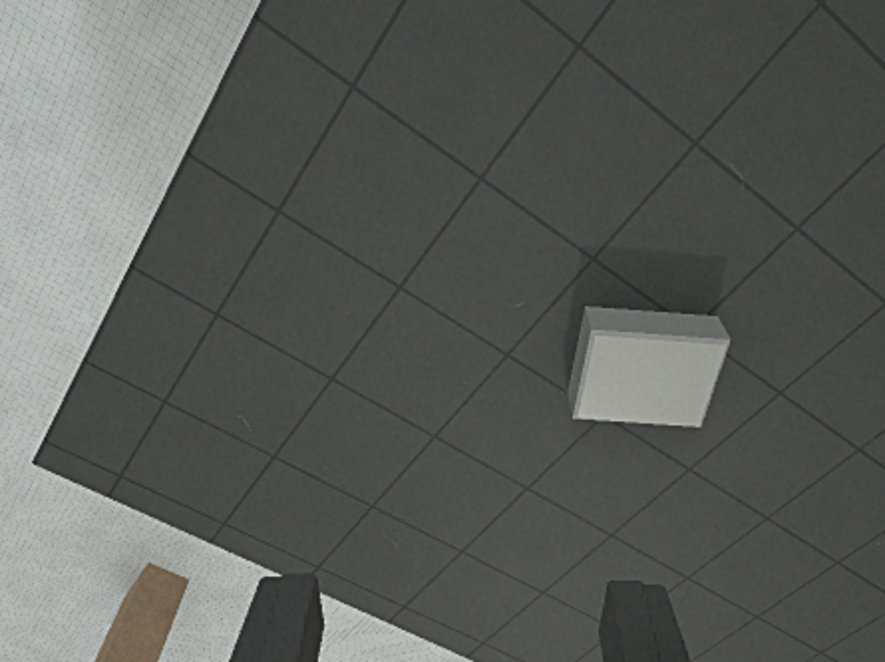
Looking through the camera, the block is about twenty-five centimetres away.
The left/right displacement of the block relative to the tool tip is six centimetres to the right.
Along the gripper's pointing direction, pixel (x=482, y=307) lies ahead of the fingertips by thirteen centimetres.
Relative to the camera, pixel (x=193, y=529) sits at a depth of thirty-three centimetres.
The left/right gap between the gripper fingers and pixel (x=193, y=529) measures twelve centimetres to the left.
